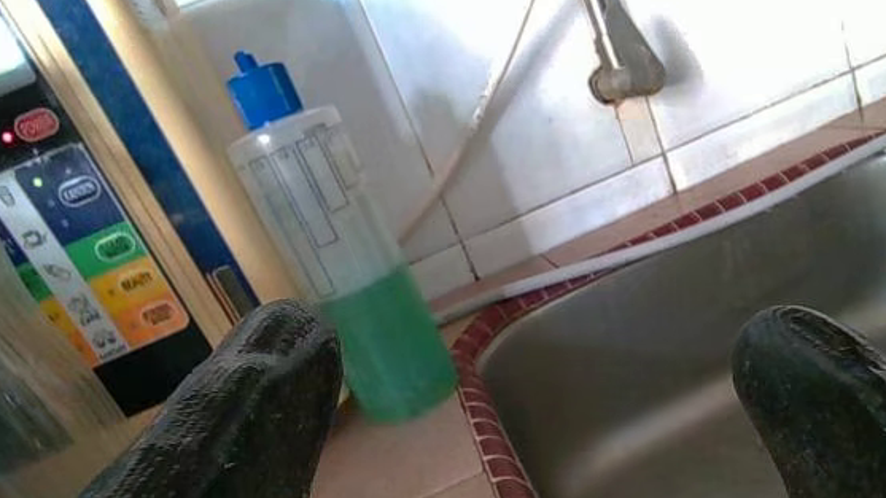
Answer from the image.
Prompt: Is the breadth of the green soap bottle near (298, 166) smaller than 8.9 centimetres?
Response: Yes.

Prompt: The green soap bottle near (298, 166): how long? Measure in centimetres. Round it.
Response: 22 centimetres.

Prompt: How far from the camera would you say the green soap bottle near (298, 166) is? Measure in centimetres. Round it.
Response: 32 centimetres.

